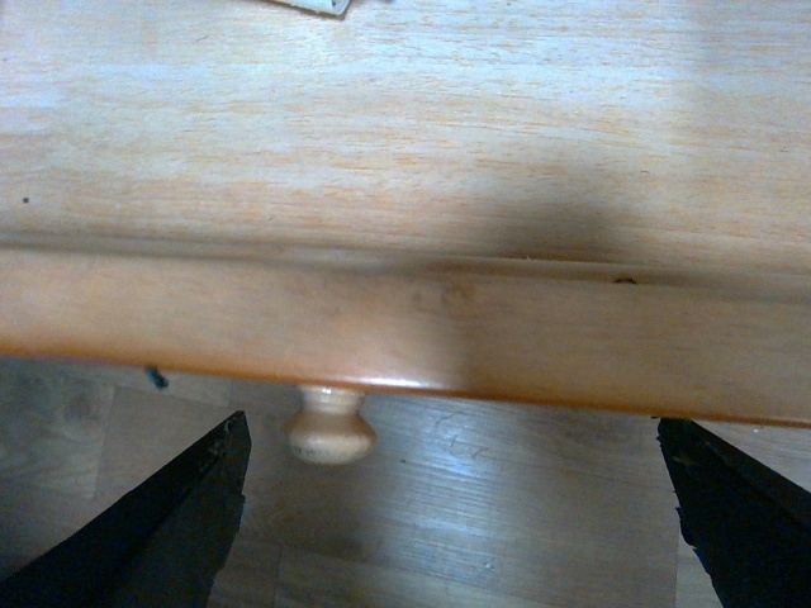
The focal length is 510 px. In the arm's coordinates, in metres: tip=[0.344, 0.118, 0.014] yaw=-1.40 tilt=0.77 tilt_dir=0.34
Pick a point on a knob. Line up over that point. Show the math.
Knob: pixel (331, 423)
Going straight down, the gripper lands at: (445, 423)
Gap right in the image ~ -0.026 m
Gap up in the image ~ -0.001 m
Image right, in the arm's axes = (cos(yaw), sin(yaw)) = (cos(-1.40), sin(-1.40)) = (0.170, -0.985)
Image up, in the arm's axes = (-sin(yaw), cos(yaw)) = (0.985, 0.170)
Move = gap right * image right + gap up * image up = -0.026 * (0.170, -0.985) + (-0.001) * (0.985, 0.170) = (-0.005, 0.025) m
Goal = tip + move = (0.344, 0.118) + (-0.005, 0.025) = (0.339, 0.143) m
Length of the move = sqrt((-0.005)**2 + 0.025**2) = 0.025 m
Lined up before moving (within 0.02 m)? 0.025 >= 0.02, so no
